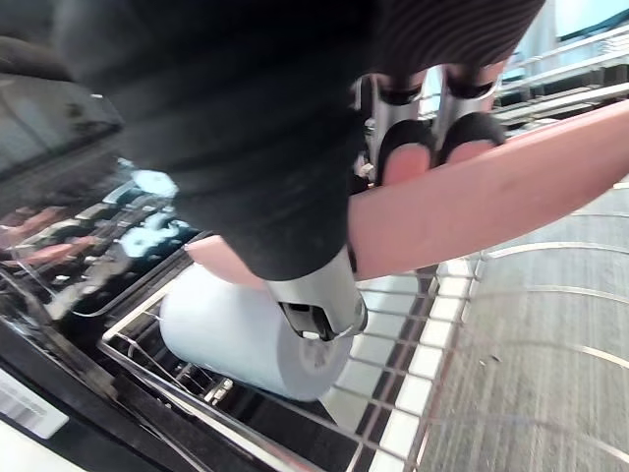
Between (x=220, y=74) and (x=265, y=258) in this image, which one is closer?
(x=220, y=74)

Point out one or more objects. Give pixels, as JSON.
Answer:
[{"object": "white cup", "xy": [236, 334]}]

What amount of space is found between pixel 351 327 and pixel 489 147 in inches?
2.55

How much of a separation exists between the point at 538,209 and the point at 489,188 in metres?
0.02

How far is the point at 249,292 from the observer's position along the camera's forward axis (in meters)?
0.13

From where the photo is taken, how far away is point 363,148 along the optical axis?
0.07m

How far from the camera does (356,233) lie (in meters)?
0.09

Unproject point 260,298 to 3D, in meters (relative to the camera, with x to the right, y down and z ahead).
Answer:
(-0.020, 0.022, 0.125)

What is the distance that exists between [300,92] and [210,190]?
2.6 cm

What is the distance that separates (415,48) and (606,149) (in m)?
0.06

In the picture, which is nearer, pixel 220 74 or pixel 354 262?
pixel 220 74

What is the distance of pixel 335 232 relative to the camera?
0.246ft

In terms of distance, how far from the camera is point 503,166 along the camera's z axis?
8.3 centimetres

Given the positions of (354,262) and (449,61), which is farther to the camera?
(354,262)

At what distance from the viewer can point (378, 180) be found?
0.09 m

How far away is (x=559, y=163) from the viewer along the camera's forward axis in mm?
83

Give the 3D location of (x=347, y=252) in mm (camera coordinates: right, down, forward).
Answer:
(11, 2, 84)

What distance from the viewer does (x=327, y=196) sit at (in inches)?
2.66
